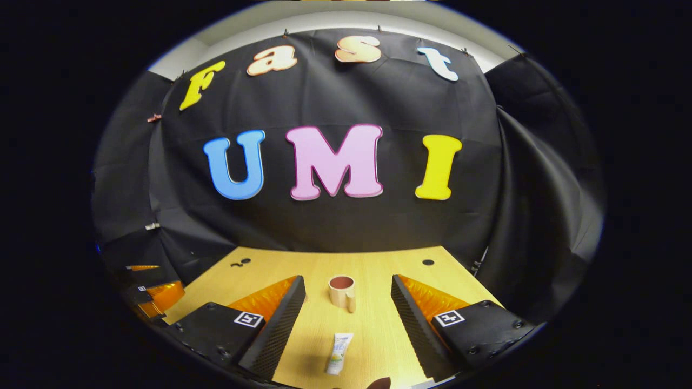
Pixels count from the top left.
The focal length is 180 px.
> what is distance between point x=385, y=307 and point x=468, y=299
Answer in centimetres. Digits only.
27.8
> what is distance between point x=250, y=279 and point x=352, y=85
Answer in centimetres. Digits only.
93.6
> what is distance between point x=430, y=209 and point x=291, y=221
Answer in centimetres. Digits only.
59.8
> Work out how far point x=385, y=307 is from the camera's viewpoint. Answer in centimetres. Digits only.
41.0
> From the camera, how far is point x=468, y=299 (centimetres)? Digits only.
35.9
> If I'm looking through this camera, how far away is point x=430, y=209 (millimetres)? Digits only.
685
